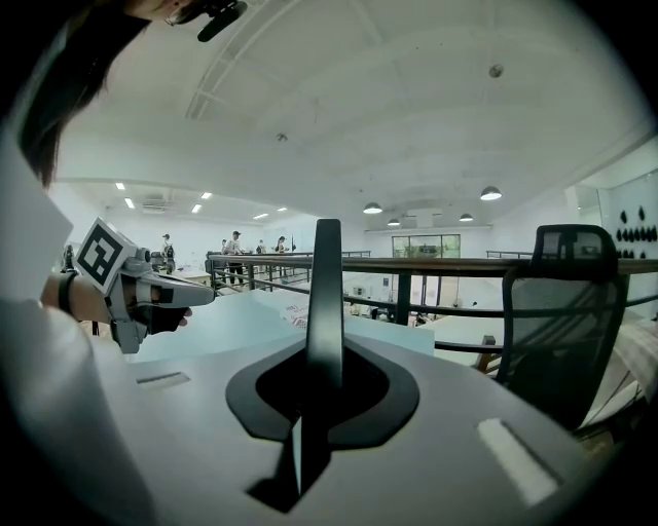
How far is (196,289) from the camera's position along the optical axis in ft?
0.556

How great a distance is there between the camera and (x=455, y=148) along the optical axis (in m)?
2.514

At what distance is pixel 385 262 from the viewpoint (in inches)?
27.52

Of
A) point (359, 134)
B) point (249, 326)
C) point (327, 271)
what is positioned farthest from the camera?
point (359, 134)

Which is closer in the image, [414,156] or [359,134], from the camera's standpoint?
[359,134]

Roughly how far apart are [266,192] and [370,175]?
2.863 m

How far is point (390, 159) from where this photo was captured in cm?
338.3

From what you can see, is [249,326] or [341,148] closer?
[249,326]

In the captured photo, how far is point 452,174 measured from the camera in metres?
3.328

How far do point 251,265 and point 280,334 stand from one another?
3.606 ft

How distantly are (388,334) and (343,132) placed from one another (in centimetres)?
349.1

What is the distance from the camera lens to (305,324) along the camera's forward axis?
21.93 inches

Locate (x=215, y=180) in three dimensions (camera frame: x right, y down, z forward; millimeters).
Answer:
(-2052, -1387, 2272)

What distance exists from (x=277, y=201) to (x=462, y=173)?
501.9 centimetres

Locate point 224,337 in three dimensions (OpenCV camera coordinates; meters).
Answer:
(-0.373, 0.290, 0.458)

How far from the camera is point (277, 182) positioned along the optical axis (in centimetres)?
308.5

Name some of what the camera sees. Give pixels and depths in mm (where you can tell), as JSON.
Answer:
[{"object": "dark edge-on bar", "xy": [327, 288], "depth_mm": 85}, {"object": "black office chair", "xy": [560, 330]}]

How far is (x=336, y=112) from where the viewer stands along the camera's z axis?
7.139 feet
